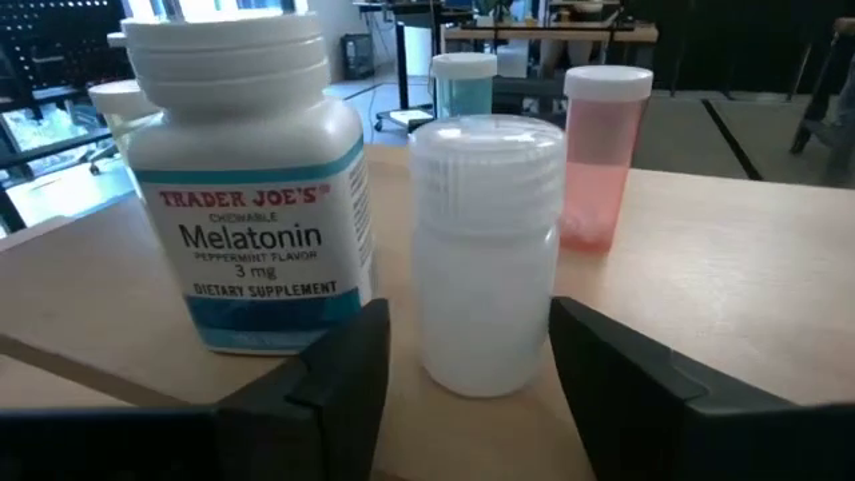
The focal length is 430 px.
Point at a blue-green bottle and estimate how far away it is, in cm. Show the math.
Location: (464, 83)
Opposite edges: (435, 87), (492, 81)
Apparent span = √((492 − 435)² + (87 − 81)²) = 57 px
Physical span ≈ 2.3 cm
Depth = focal length × physical span / apparent span = 430 × 2.3 / 57 = 17.4 cm
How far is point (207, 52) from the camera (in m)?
0.078
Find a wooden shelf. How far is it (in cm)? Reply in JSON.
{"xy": [722, 294], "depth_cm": 13.9}
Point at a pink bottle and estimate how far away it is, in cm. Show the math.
Location: (601, 159)
Opposite edges: (602, 253), (609, 66)
Apparent span = √((609 − 602)² + (253 − 66)²) = 187 px
Physical span ≈ 6.6 cm
Depth = focal length × physical span / apparent span = 430 × 6.6 / 187 = 15.2 cm
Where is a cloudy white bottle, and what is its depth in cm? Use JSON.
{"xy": [484, 254], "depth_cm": 8.2}
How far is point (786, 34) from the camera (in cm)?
353.2
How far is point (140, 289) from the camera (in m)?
0.147
